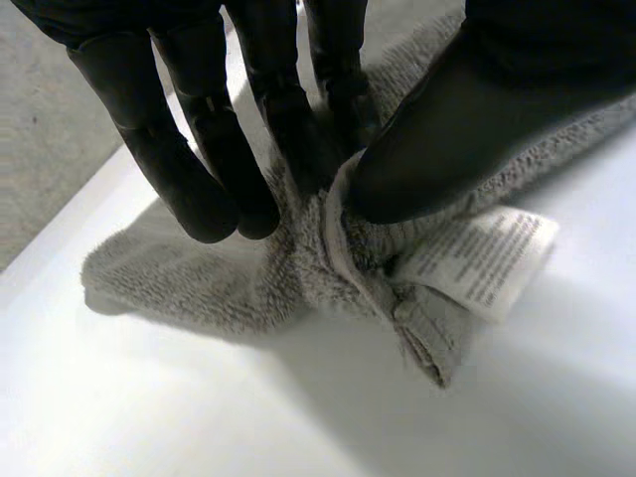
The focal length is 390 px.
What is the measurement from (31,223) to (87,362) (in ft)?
1.35

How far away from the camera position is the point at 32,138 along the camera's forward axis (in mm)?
532

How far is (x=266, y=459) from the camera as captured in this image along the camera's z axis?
0.478 feet

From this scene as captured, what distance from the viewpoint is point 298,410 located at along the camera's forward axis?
15.1 centimetres

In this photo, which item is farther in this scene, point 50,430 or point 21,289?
point 21,289

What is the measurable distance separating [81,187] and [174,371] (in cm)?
49.5

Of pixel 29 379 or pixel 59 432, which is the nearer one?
pixel 59 432

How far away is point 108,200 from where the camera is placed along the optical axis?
456 millimetres

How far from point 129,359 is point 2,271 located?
457 mm

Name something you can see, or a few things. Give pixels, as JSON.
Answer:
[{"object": "white label", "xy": [487, 258]}]

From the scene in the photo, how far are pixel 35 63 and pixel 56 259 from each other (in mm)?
286

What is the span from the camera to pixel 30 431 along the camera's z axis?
0.24 meters

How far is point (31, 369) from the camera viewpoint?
29.5 cm

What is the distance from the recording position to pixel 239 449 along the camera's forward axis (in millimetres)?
154

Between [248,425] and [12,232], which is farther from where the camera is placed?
[12,232]

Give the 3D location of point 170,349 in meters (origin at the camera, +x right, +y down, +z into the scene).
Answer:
(-0.081, 0.059, 0.212)

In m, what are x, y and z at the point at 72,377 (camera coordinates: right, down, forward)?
(-0.162, 0.089, 0.254)

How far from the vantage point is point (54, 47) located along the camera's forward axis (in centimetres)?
52.5
